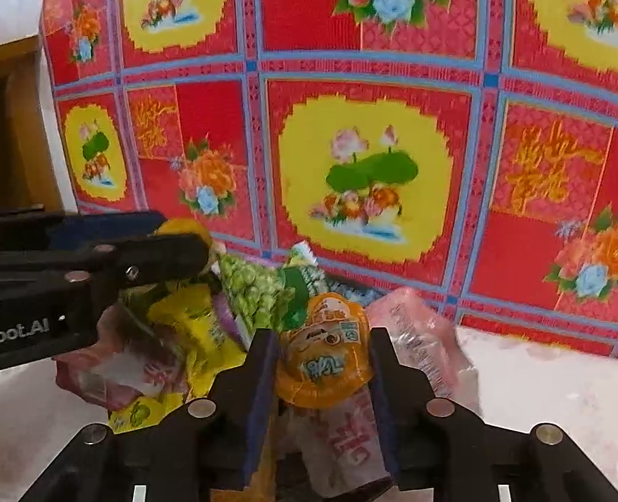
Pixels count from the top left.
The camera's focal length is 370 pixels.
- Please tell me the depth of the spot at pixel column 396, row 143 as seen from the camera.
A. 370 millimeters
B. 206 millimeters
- B
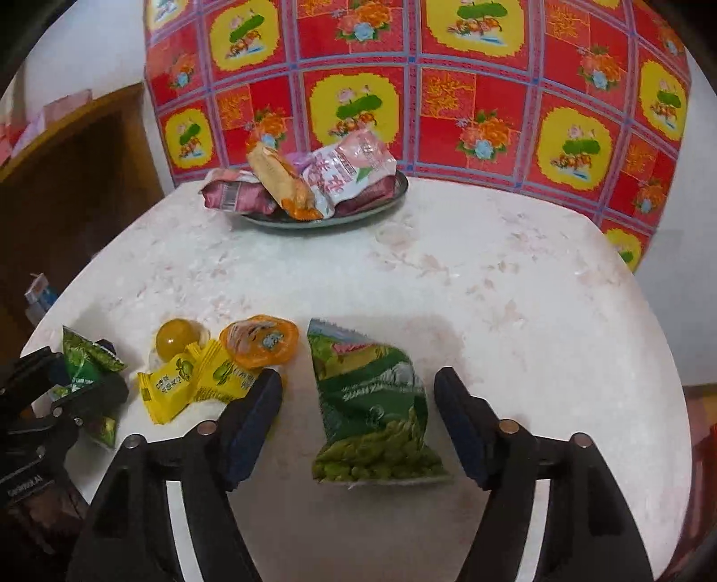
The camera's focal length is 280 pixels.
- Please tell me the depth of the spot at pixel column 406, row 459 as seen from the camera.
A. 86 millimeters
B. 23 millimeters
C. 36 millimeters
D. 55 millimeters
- A
